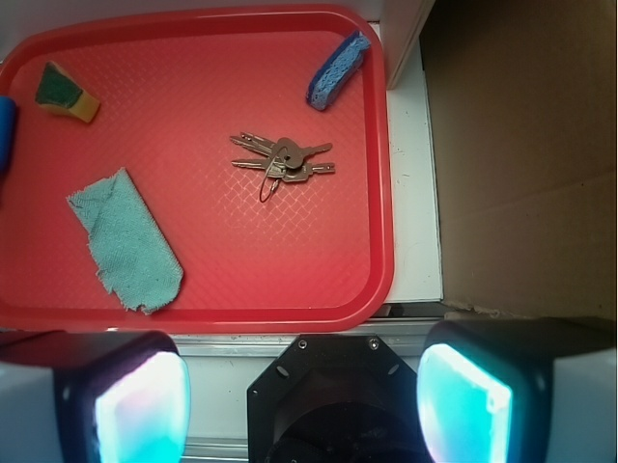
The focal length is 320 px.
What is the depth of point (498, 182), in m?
0.197
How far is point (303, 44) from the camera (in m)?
0.301
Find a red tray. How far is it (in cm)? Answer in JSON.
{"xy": [380, 222], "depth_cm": 27.8}
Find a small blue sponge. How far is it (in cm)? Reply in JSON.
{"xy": [338, 69], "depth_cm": 27.7}
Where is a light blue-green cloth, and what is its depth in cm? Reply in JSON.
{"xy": [126, 240], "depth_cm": 28.0}
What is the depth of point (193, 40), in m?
0.306
